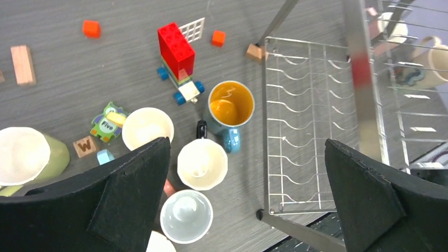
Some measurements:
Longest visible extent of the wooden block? 77 mm.
